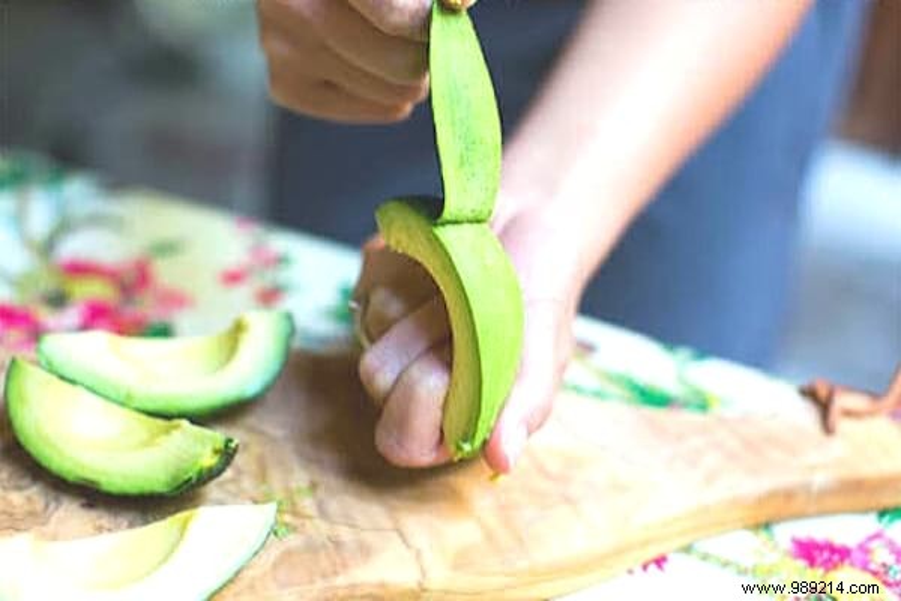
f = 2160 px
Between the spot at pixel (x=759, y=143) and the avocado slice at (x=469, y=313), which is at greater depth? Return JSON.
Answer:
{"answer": "spot at pixel (x=759, y=143)"}
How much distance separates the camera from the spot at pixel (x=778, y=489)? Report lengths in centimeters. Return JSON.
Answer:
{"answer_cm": 88.5}
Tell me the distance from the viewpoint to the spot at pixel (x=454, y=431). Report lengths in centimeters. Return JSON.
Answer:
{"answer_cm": 82.7}
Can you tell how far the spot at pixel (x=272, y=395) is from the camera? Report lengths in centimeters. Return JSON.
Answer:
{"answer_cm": 91.4}
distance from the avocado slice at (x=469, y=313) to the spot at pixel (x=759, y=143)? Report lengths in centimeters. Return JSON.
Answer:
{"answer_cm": 43.4}
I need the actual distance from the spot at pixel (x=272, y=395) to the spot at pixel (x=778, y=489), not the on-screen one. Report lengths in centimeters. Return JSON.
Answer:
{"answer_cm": 21.5}
